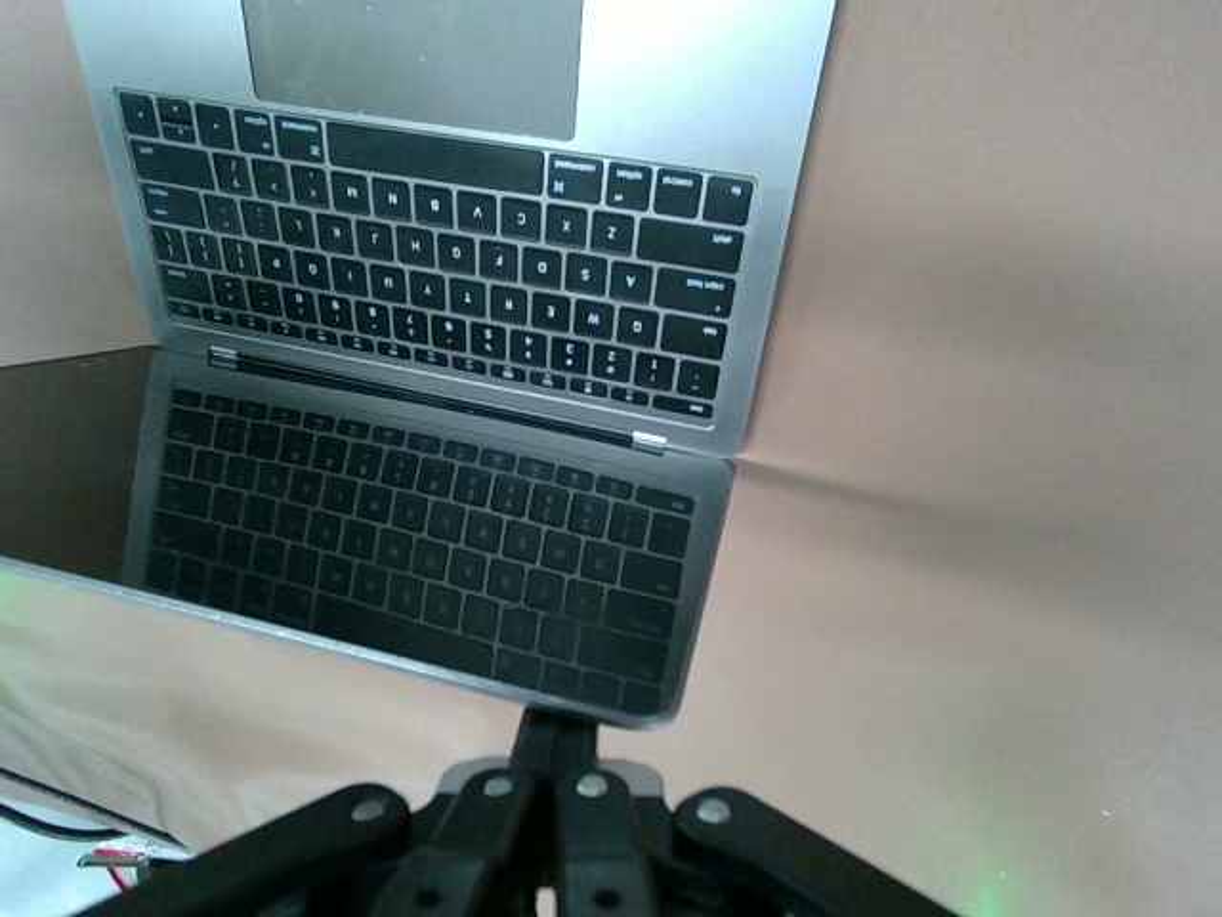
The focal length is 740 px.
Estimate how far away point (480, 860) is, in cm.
9.2
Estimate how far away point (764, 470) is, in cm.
33.5
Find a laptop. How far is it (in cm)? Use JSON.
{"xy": [455, 247], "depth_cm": 31.0}
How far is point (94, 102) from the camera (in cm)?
31.8
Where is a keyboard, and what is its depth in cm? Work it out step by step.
Pixel: (527, 268)
Edges: (401, 363), (436, 136)
Span in pixels = √((436 − 401)² + (363 − 136)²) = 230 px
Real span ≈ 10.2 cm
Depth = focal length × real span ÷ span in pixels = 740 × 10.2 ÷ 230 = 32.8 cm
